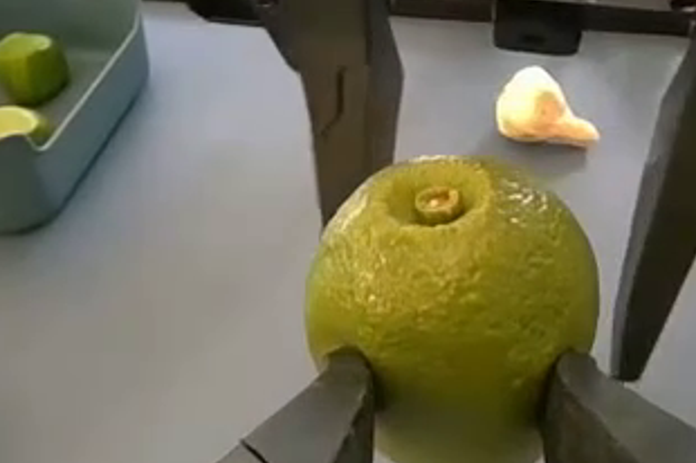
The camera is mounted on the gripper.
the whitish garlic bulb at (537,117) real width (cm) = 4
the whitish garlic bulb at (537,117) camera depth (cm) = 44
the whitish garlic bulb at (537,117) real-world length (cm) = 5
